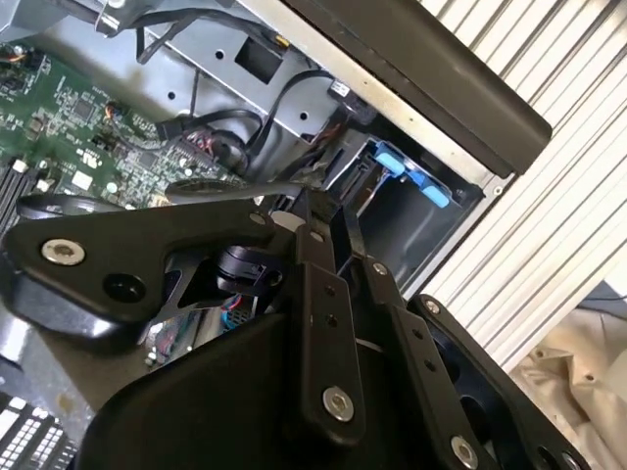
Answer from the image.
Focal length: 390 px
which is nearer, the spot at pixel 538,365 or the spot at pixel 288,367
the spot at pixel 288,367

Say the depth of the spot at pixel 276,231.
11.3 cm

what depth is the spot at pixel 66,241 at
6.9 cm

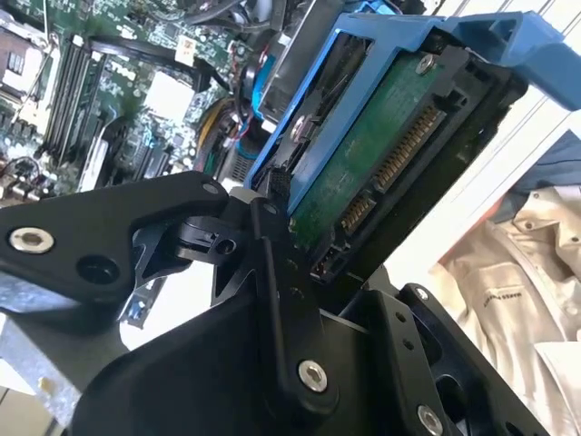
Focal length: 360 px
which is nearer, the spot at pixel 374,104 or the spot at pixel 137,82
the spot at pixel 374,104

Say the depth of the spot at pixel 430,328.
10.7 cm

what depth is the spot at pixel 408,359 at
7.9 cm

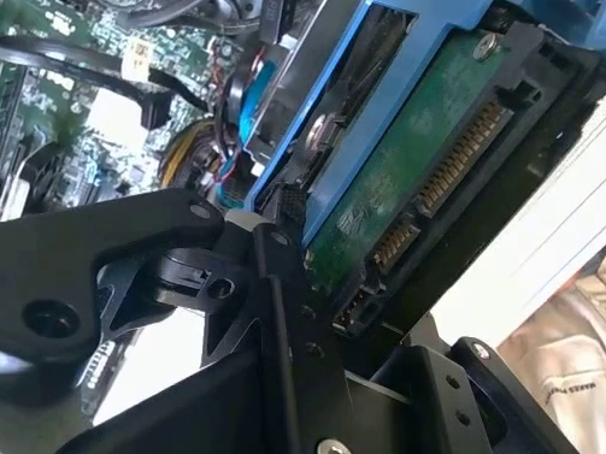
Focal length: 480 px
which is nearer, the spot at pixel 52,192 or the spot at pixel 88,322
the spot at pixel 88,322

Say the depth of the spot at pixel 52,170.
37.0 cm

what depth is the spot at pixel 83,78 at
22.0 cm

